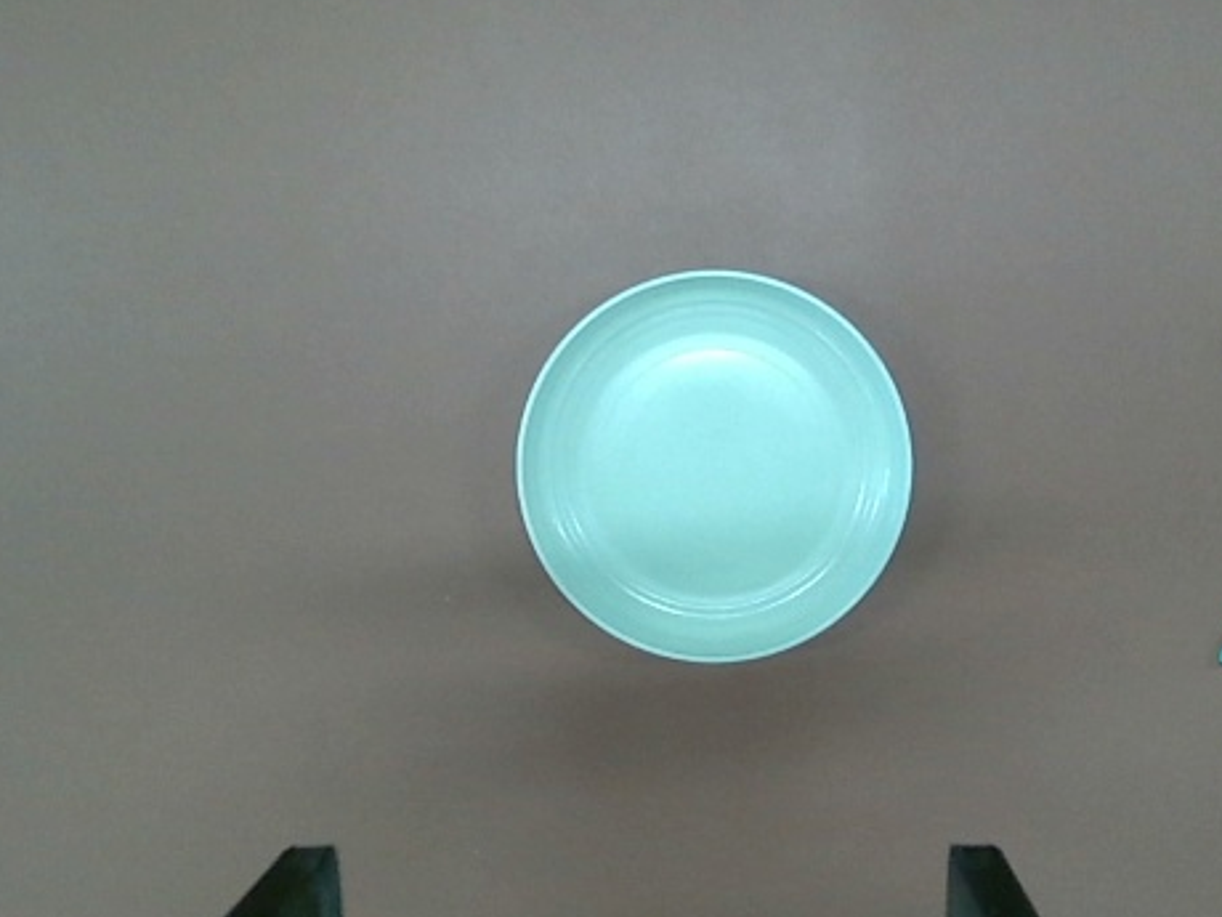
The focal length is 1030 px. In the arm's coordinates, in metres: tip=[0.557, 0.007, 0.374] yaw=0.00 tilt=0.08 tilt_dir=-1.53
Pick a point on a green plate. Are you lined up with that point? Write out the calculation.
Green plate: pixel (713, 453)
Going straight down, the gripper lands at: (690, 480)
Gap right in the image ≈ 0.012 m
Gap up in the image ≈ 0.014 m
Image right, in the arm's axes = (cos(yaw), sin(yaw)) = (cos(0.00), sin(0.00)) = (1.000, 0.000)
Image up, in the arm's axes = (-sin(yaw), cos(yaw)) = (0.000, 1.000)
Move = gap right * image right + gap up * image up = 0.012 * (1.000, 0.000) + 0.014 * (0.000, 1.000) = (0.012, 0.014) m
Target = tip + move = (0.557, 0.007) + (0.012, 0.014) = (0.569, 0.021) m
Length of the move = sqrt(0.012^2 + 0.014^2) = 0.018 m
Lined up (within 0.02 m)? 0.018 < 0.02, so yes
